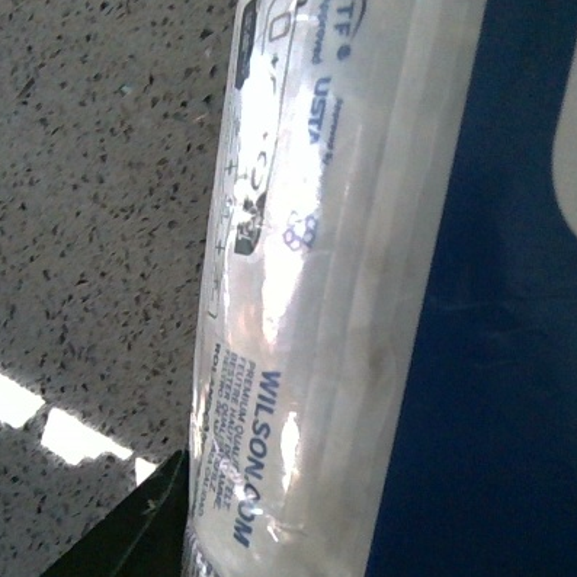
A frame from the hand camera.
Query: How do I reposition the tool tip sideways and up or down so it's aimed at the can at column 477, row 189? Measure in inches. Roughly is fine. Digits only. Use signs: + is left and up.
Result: 0, 2
